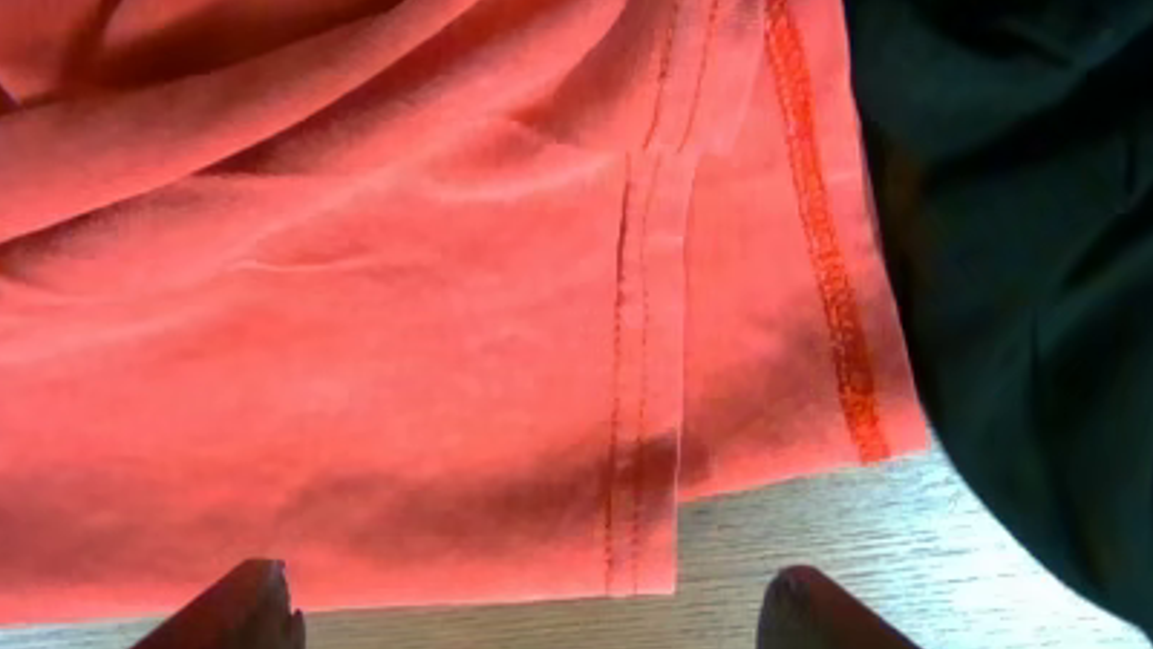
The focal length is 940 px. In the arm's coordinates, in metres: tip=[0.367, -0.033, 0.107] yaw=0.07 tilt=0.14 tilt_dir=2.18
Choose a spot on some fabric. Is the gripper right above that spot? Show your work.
Fabric: at (240, 174)
Where the gripper would land: (564, 278)
Gap right in the picture ≈ -0.059 m
Gap up in the picture ≈ 0.026 m
Picture right, in the arm's axes = (cos(yaw), sin(yaw)) = (cos(0.07), sin(0.07)) = (0.998, 0.070)
Picture up, in the arm's axes = (-sin(yaw), cos(yaw)) = (-0.070, 0.998)
Move = gap right × picture right + gap up × picture up = -0.059 × (0.998, 0.070) + 0.026 × (-0.070, 0.998) = (-0.061, 0.022) m
New position = tip + move = (0.367, -0.033) + (-0.061, 0.022) = (0.306, -0.011) m
Distance to move = √((-0.061)² + 0.022²) = 0.065 m
Lined up (within 0.02 m)? 0.065 ≥ 0.02, so no
